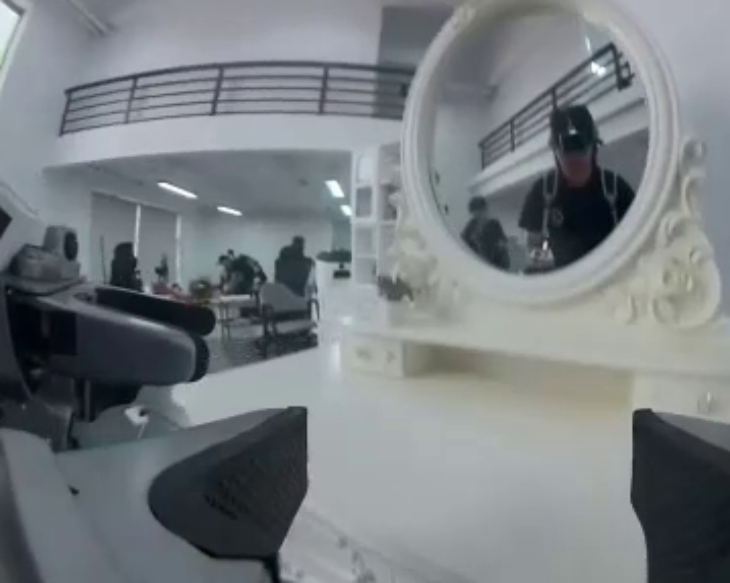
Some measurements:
Find the depth of point x=314, y=295.
1. 7145 mm
2. 3258 mm
2

Need depth of point x=360, y=429 from the camera.
1. 414 mm
2. 686 mm
1

Point x=293, y=98 — depth?
1. 869 mm
2. 3912 mm
3. 1435 mm
4. 2369 mm
2

Point x=529, y=244 — depth?
1. 512 mm
2. 179 mm
3. 106 mm
4. 303 mm
1

Tell me the distance from the viewpoint to point x=222, y=346.
1. 3922 mm
2. 5550 mm
1

Quick one: depth of point x=645, y=482?
1. 27 mm
2. 51 mm
2

dist point x=293, y=98 to point x=645, y=482?
1. 4811 mm
2. 3183 mm
1

